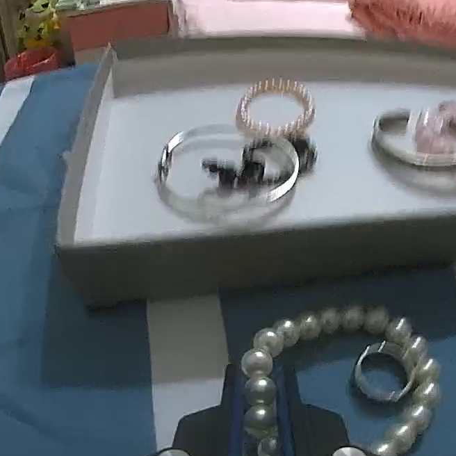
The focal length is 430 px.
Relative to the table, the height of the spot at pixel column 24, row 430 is 0.0 cm.
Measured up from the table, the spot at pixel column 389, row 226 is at 3.0 cm.
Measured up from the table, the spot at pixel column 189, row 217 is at 0.0 cm.
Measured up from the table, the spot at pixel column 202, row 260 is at 2.2 cm.
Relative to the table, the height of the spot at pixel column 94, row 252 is 3.2 cm.
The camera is 13.3 cm above the table.
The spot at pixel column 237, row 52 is 1.8 cm above the table.
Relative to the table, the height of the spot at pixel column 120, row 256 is 2.9 cm.
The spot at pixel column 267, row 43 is 2.3 cm above the table.
